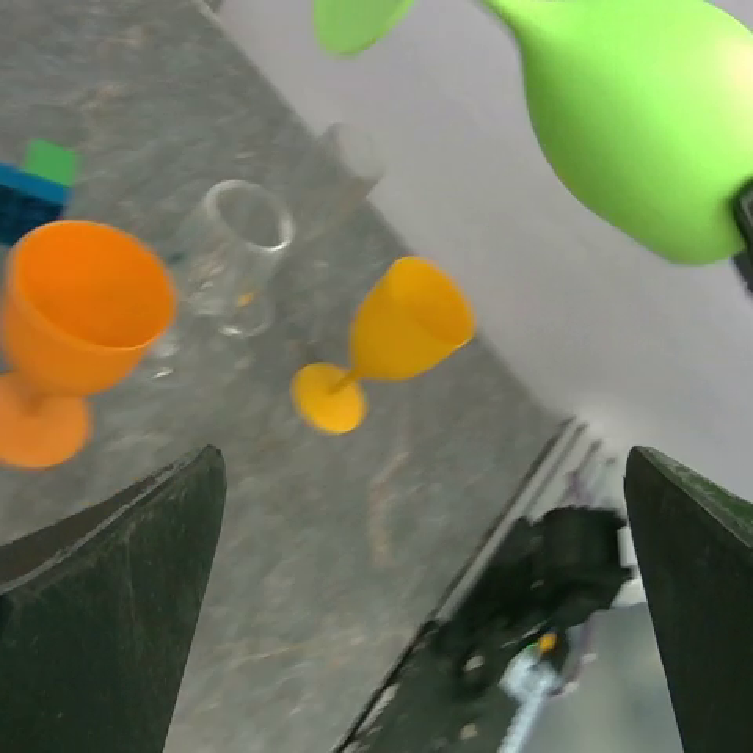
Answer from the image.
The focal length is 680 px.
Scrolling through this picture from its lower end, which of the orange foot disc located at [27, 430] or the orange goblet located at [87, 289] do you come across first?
The orange foot disc.

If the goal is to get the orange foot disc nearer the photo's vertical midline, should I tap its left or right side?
Left.

